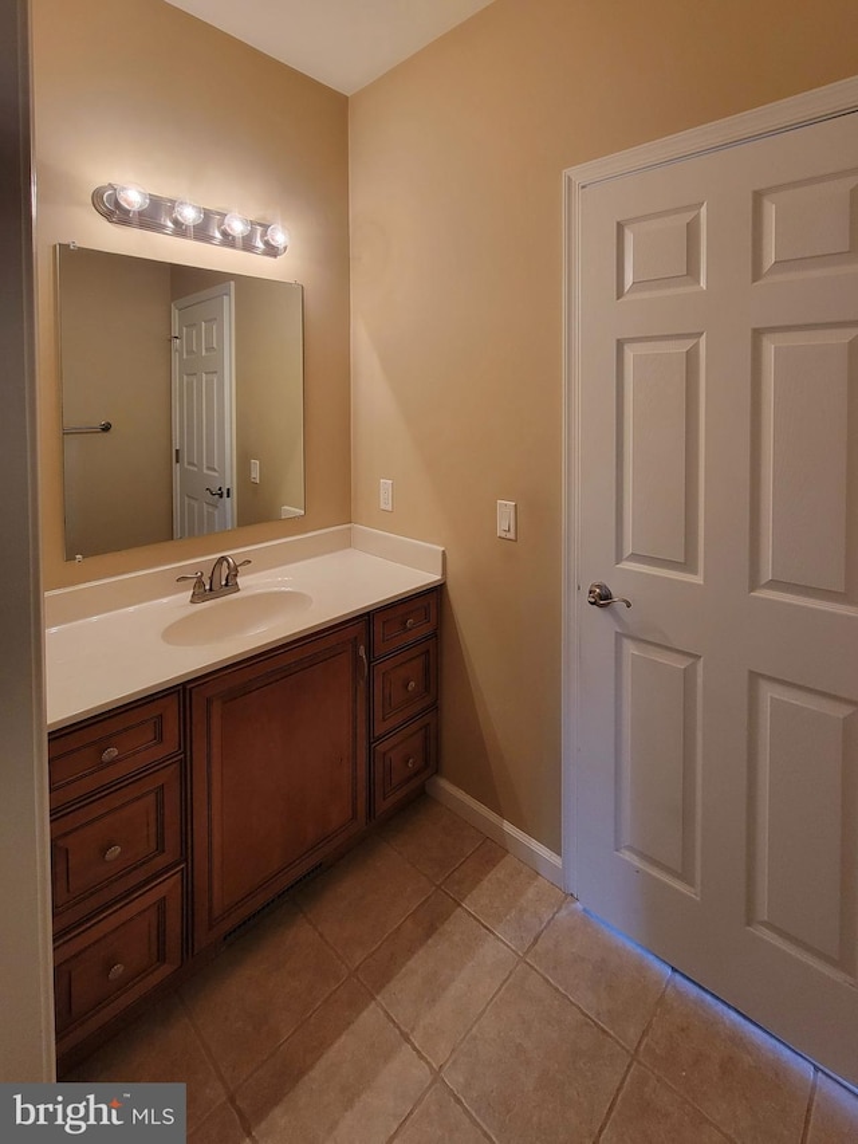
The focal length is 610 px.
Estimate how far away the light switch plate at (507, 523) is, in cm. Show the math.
Endpoints: (507, 501), (506, 540)
True size ≈ 12.1 cm
Size in pixels = sqrt((507 - 506)^2 + (540 - 501)^2) = 39 px
Depth = focal length * true size / size in pixels = 610 * 12.1 / 39 = 189.3 cm
